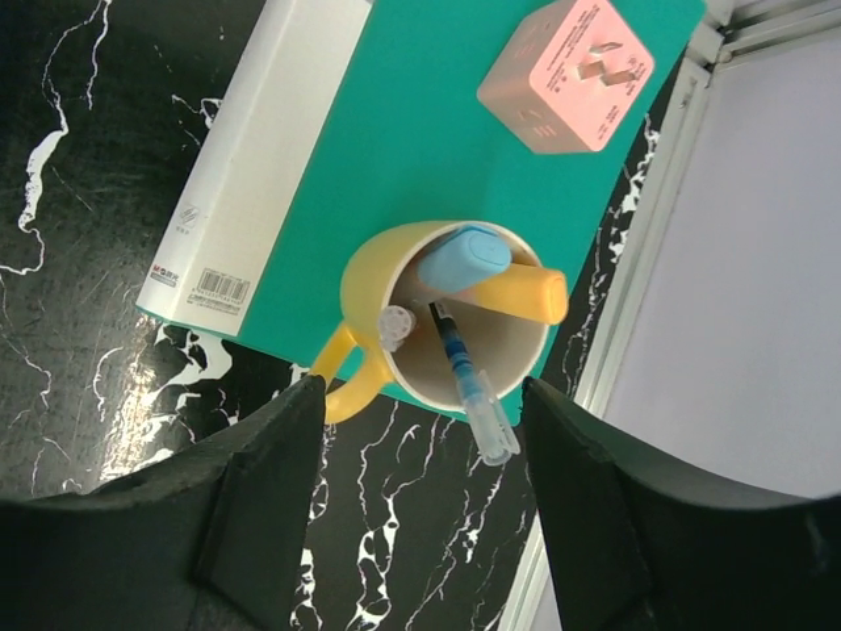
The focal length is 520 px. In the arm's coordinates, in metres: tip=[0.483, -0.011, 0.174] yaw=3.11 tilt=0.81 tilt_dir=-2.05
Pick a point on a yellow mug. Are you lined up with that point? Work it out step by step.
Yellow mug: at (503, 342)
Where the gripper would land if lowered vertically: (308, 315)
Gap right in the picture ≈ 0.073 m
Gap up in the picture ≈ -0.006 m
Picture right, in the arm's axes = (cos(yaw), sin(yaw)) = (cos(3.11), sin(3.11)) = (-1.000, 0.032)
Picture up, in the arm's axes = (-sin(yaw), cos(yaw)) = (-0.032, -1.000)
Move = gap right × picture right + gap up × picture up = 0.073 × (-1.000, 0.032) + (-0.006) × (-0.032, -1.000) = (-0.073, 0.008) m
New position = tip + move = (0.483, -0.011) + (-0.073, 0.008) = (0.410, -0.003) m
Length of the move = √((-0.073)² + 0.008²) = 0.073 m
Lined up (within 0.02 m)? 0.073 ≥ 0.02, so no
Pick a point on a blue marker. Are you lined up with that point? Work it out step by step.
Blue marker: at (494, 437)
Where the gripper would land if lowered vertically: (308, 315)
Gap right in the picture ≈ 0.045 m
Gap up in the picture ≈ -0.033 m
Picture right, in the arm's axes = (cos(yaw), sin(yaw)) = (cos(3.11), sin(3.11)) = (-1.000, 0.032)
Picture up, in the arm's axes = (-sin(yaw), cos(yaw)) = (-0.032, -1.000)
Move = gap right × picture right + gap up × picture up = 0.045 × (-1.000, 0.032) + (-0.033) × (-0.032, -1.000) = (-0.044, 0.034) m
New position = tip + move = (0.483, -0.011) + (-0.044, 0.034) = (0.439, 0.023) m
Length of the move = √((-0.044)² + 0.034²) = 0.056 m
Lined up (within 0.02 m)? 0.056 ≥ 0.02, so no
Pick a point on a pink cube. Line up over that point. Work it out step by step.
Pink cube: at (573, 66)
Where the gripper would land if lowered vertically: (308, 315)
Gap right in the picture ≈ 0.125 m
Gap up in the picture ≈ 0.128 m
Picture right, in the arm's axes = (cos(yaw), sin(yaw)) = (cos(3.11), sin(3.11)) = (-1.000, 0.032)
Picture up, in the arm's axes = (-sin(yaw), cos(yaw)) = (-0.032, -1.000)
Move = gap right × picture right + gap up × picture up = 0.125 × (-1.000, 0.032) + 0.128 × (-0.032, -1.000) = (-0.129, -0.124) m
New position = tip + move = (0.483, -0.011) + (-0.129, -0.124) = (0.354, -0.135) m
Length of the move = √((-0.129)² + (-0.124)²) = 0.179 m
Lined up before the move (within 0.02 m)? 0.179 ≥ 0.02, so no
